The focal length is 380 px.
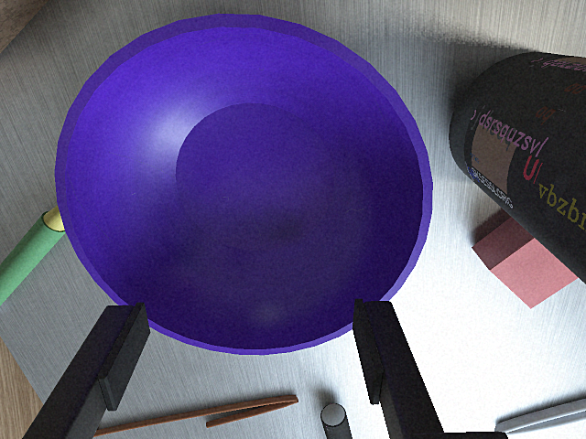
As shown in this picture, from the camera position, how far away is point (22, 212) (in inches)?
6.32

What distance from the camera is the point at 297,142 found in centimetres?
14.2

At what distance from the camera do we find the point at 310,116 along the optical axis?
0.445ft

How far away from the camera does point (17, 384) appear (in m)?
0.212

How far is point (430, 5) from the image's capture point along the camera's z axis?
0.125 m

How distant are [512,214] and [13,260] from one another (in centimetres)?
18.7

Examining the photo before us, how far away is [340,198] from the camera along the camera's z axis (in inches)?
5.92

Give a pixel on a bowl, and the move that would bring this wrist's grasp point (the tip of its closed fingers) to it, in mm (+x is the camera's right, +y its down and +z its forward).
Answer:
[244,183], offset (-7, -43, 34)

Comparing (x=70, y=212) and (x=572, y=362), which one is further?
(x=572, y=362)

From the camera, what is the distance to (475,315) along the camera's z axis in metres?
0.186

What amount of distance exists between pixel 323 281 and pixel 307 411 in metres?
0.106

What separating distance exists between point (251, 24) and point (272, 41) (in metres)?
0.011

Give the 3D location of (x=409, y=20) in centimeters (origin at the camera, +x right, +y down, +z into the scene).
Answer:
(3.9, -6.6, 12.7)

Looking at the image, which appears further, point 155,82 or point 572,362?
point 572,362

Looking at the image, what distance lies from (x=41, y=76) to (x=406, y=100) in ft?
0.428

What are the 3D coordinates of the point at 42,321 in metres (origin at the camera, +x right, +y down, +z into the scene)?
(-0.123, 0.050, 0.188)

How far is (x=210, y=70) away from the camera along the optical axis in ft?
0.396

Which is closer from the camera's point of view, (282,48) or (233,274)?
(282,48)

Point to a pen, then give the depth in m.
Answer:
(30,251), 0.156 m
